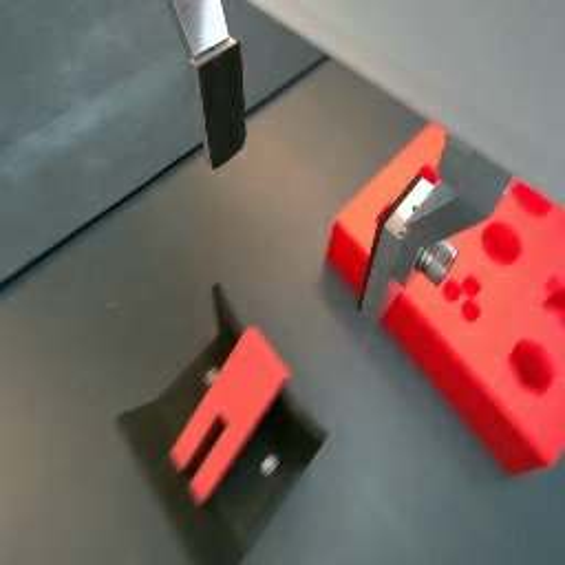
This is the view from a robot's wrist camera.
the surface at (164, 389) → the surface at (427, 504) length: 239 mm
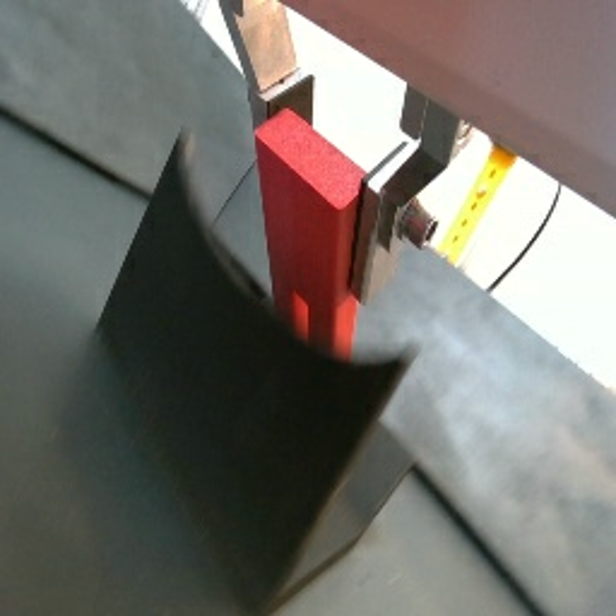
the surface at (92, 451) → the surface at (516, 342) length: 387 mm
